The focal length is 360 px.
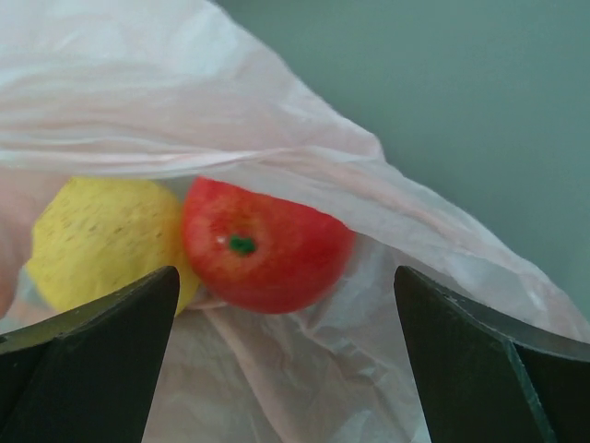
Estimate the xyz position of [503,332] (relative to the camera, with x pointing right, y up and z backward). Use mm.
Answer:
(48, -25, -82)

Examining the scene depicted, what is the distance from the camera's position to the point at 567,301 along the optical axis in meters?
0.157

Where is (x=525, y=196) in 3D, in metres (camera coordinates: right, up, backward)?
(0.112, 0.014, -0.174)

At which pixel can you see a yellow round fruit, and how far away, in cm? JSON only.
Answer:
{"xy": [106, 241], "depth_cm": 14.6}

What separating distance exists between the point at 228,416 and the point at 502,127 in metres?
0.206

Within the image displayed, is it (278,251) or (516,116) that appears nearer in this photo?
(278,251)

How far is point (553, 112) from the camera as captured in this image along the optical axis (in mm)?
180

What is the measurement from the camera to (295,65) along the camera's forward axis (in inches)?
9.04

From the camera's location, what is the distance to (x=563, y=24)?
0.190 m

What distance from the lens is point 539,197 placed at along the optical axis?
172 millimetres

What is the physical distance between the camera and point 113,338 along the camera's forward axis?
0.311ft

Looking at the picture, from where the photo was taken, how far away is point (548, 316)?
0.156m

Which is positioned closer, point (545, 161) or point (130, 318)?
point (130, 318)

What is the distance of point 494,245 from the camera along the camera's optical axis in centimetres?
16.8

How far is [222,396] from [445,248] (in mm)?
136

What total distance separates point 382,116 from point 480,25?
7.6 centimetres

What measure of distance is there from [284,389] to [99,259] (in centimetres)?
10.7

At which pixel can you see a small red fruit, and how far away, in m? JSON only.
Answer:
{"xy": [262, 245], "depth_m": 0.145}

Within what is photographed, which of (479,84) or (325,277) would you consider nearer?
(325,277)
